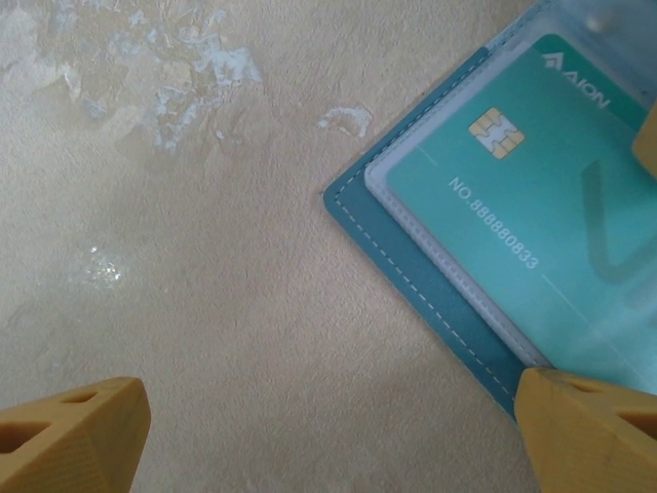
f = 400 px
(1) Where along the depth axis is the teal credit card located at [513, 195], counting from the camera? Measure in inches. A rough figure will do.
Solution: Around 4 in.
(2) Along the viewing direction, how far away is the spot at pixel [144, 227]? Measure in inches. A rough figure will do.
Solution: Somewhere near 5 in.
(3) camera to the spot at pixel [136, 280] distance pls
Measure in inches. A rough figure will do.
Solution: 5 in.
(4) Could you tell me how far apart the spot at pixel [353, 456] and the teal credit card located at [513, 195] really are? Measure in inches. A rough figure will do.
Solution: Best guess: 3 in.
